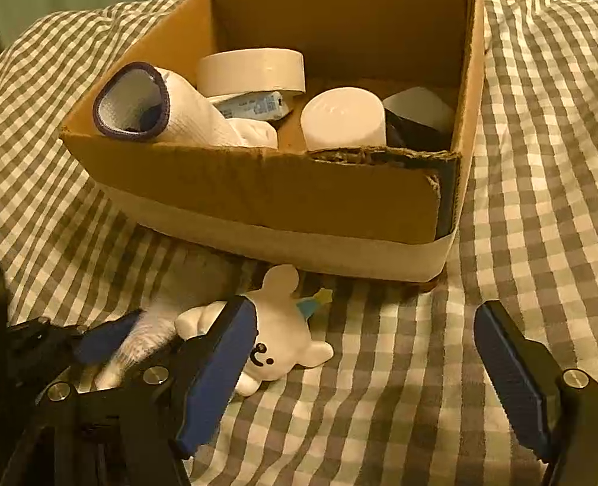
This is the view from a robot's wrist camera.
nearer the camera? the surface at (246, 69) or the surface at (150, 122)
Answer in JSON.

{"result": "surface at (150, 122)"}

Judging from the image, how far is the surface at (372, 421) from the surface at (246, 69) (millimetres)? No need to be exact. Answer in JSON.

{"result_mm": 218}

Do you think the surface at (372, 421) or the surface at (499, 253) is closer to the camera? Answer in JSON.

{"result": "surface at (372, 421)"}

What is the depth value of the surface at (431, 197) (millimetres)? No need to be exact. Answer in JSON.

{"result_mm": 109}

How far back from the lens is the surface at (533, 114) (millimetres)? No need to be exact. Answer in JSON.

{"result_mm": 204}

